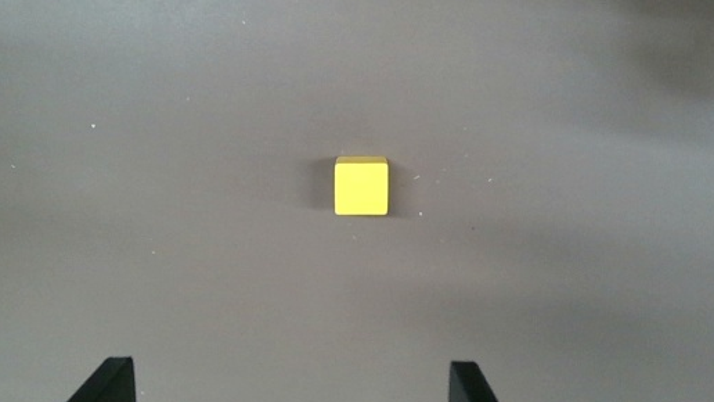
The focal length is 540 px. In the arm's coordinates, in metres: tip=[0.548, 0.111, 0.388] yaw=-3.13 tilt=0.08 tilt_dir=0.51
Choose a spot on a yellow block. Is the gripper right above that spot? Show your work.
Yellow block: pixel (361, 176)
Spot straight below the gripper: (344, 185)
Gap right in the picture ≈ 0.016 m
Gap up in the picture ≈ 0.009 m
Picture right, in the arm's axes = (cos(yaw), sin(yaw)) = (cos(-3.13), sin(-3.13)) = (-1.000, -0.012)
Picture up, in the arm's axes = (-sin(yaw), cos(yaw)) = (0.012, -1.000)
Move = gap right · picture right + gap up · picture up = 0.016 · (-1.000, -0.012) + 0.009 · (0.012, -1.000) = (-0.016, -0.009) m
Target = tip + move = (0.548, 0.111) + (-0.016, -0.009) = (0.532, 0.102) m
Distance to move = √((-0.016)² + (-0.009)²) = 0.018 m
Lined up (within 0.02 m)? 0.018 < 0.02, so yes
